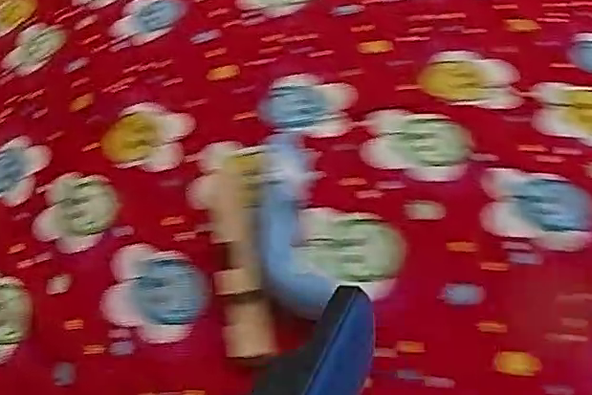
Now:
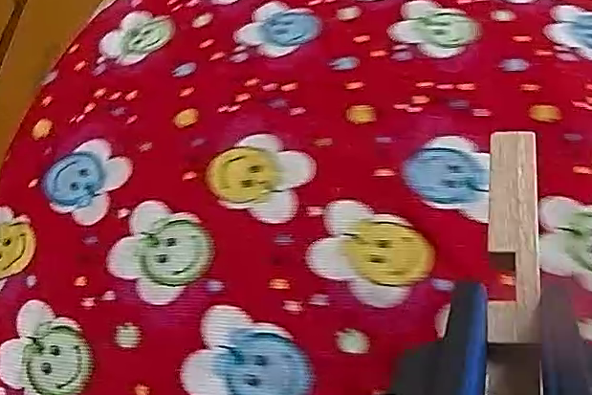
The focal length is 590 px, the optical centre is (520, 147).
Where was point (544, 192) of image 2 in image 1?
[57, 171]
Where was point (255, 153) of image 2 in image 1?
out of view
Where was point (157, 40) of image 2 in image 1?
out of view
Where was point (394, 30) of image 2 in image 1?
[6, 57]
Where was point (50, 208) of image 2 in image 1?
out of view
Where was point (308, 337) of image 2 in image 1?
out of view
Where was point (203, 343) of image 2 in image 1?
out of view
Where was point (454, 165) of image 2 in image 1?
[7, 161]
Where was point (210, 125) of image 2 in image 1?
out of view
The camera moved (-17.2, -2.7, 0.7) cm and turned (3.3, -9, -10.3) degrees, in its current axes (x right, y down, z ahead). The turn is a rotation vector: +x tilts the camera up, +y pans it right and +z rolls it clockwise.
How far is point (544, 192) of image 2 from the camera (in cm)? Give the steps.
In image 1: (57, 171)
Lens distortion: too large to triangulate
Depth ~ 21.3 cm
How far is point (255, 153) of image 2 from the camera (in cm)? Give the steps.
In image 1: out of view, so can't triangulate
Depth ~ 20.5 cm
